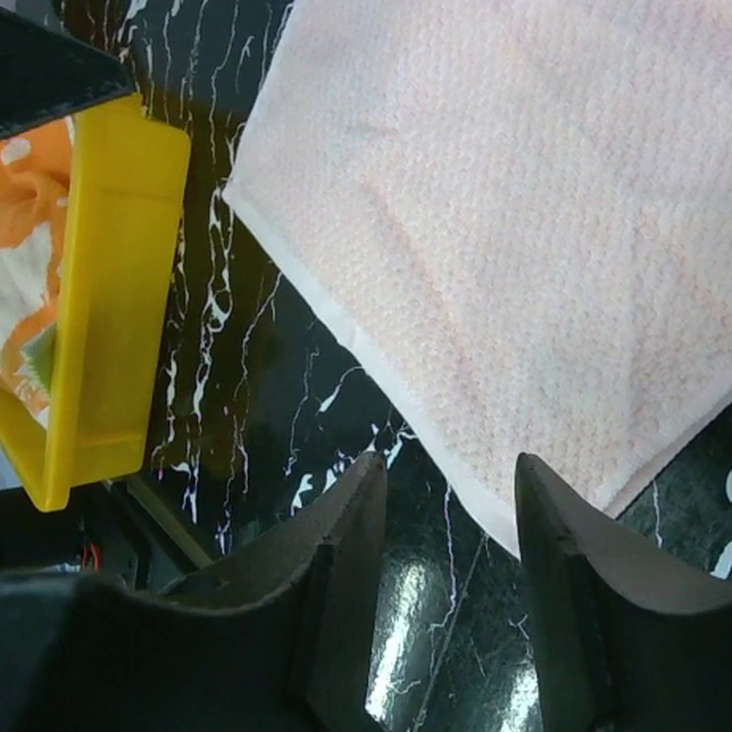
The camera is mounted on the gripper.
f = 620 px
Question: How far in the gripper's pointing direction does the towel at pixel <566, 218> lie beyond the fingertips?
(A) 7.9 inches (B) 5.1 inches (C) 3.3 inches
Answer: (C)

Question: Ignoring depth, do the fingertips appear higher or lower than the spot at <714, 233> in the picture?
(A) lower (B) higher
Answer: (A)

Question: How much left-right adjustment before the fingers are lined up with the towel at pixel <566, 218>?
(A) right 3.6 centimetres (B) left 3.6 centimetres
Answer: (A)

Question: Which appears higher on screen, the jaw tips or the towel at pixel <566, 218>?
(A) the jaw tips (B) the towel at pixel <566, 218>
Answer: (B)

